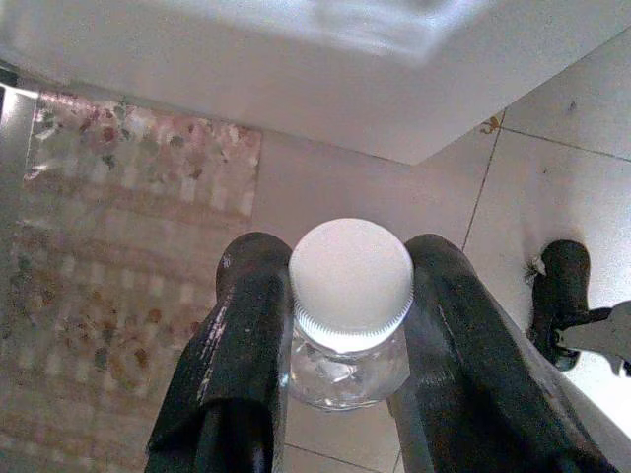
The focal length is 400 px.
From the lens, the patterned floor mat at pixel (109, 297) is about 26 inches away.
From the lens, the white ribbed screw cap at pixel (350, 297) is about 3 inches away.
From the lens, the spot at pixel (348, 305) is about 3 inches away.
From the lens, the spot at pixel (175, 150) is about 25 inches away.
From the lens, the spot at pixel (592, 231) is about 24 inches away.
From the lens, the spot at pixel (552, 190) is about 24 inches away.
